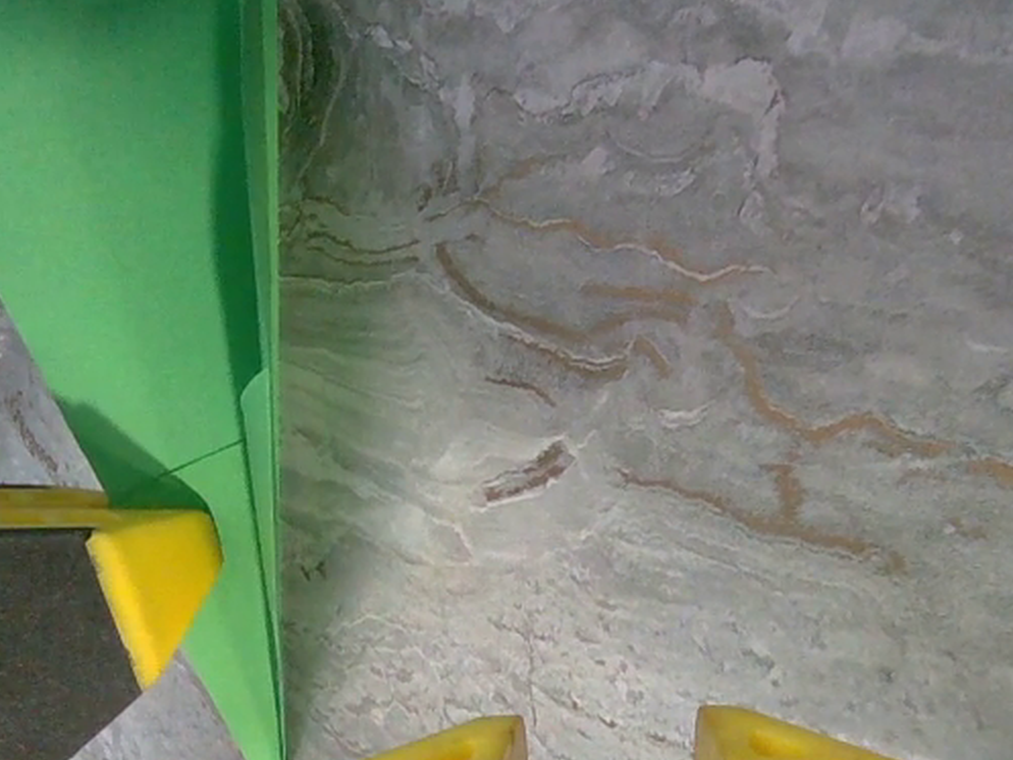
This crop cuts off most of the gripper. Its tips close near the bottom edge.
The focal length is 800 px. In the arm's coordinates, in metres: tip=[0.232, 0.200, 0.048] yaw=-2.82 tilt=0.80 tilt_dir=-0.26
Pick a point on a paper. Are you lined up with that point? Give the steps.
Paper: at (115, 92)
Spot straight below the gripper: (761, 676)
Error right in the image ≈ -0.104 m
Error up in the image ≈ 0.101 m
Image right, in the arm's axes = (cos(yaw), sin(yaw)) = (cos(-2.82), sin(-2.82)) = (-0.949, -0.316)
Image up, in the arm's axes = (-sin(yaw), cos(yaw)) = (0.316, -0.949)
Move = error right · image right + error up · image up = -0.104 · (-0.949, -0.316) + 0.101 · (0.316, -0.949) = (0.131, -0.063) m
Goal = tip + move = (0.232, 0.200) + (0.131, -0.063) = (0.363, 0.137) m
Length of the move = √(0.131² + (-0.063)²) = 0.145 m
Lined up (within 0.02 m)? 0.145 ≥ 0.02, so no
